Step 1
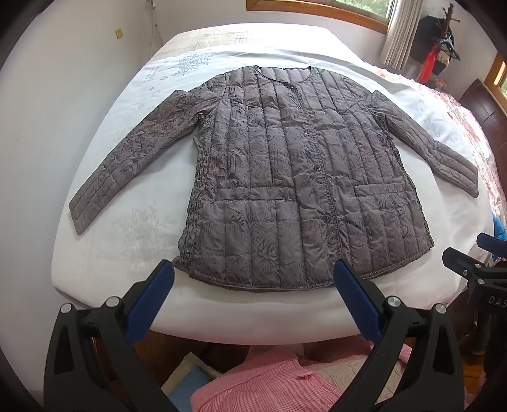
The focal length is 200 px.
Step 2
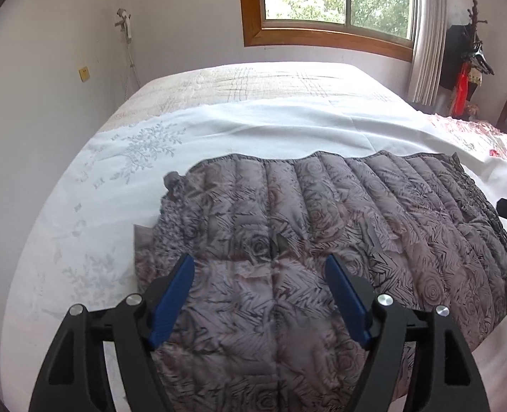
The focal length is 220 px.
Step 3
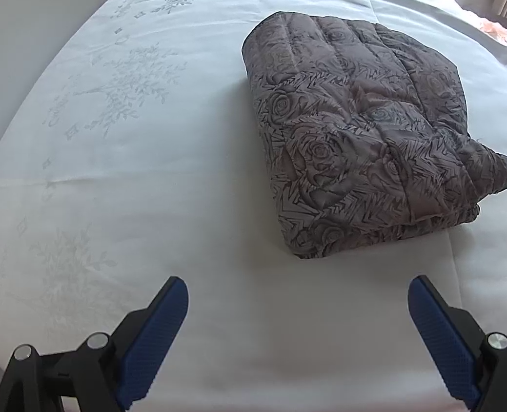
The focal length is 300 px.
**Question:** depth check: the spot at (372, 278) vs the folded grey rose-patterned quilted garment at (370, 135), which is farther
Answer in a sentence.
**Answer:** The farther one is the spot at (372, 278).

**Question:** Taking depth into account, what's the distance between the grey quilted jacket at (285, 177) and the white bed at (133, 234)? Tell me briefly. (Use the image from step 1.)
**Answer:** About 292 millimetres.

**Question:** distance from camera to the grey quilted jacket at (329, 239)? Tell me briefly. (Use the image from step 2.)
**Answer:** About 169 millimetres from the camera.

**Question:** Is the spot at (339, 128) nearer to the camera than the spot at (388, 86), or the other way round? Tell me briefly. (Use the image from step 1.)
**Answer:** Should be the spot at (339, 128).

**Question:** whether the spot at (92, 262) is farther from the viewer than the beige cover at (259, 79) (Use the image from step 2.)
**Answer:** No.

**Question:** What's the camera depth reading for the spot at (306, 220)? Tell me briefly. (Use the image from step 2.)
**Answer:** 186 millimetres or so.

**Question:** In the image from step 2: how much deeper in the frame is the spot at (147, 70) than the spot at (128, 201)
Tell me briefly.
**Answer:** Just about 924 millimetres.

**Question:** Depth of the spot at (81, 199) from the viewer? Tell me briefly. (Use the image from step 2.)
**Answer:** Close to 309 millimetres.

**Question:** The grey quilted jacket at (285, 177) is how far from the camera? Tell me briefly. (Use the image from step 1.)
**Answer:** Depth: 313 millimetres.

